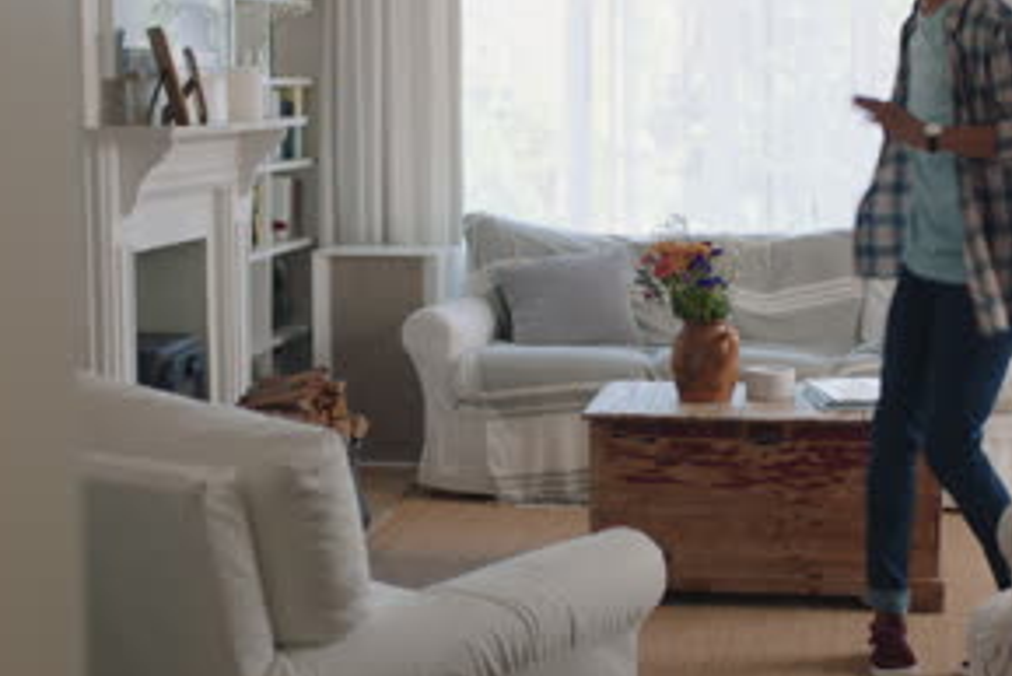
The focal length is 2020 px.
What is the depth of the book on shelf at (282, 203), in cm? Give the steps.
Endpoints: (283, 175), (283, 240)
Real span ≈ 22.0 cm
Span in pixels = 240 - 175 = 65 px
Distance = focal length × real span / span in pixels = 2020 × 22.0 / 65 = 683.7 cm
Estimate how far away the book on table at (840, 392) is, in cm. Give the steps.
Endpoints: (802, 392), (879, 392)
Real span ≈ 18.5 cm
Span in pixels = 879 - 802 = 77 px
Distance = focal length × real span / span in pixels = 2020 × 18.5 / 77 = 485.3 cm
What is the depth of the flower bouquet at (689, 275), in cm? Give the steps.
Endpoints: (645, 246), (730, 313)
Real span ≈ 26.1 cm
Span in pixels = √((730 - 645)² + (313 - 246)²) = 108 px
Distance = focal length × real span / span in pixels = 2020 × 26.1 / 108 = 488.2 cm
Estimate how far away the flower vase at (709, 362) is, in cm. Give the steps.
Endpoints: (705, 323), (705, 404)
Real span ≈ 19.6 cm
Span in pixels = 404 - 323 = 81 px
Distance = focal length × real span / span in pixels = 2020 × 19.6 / 81 = 488.8 cm
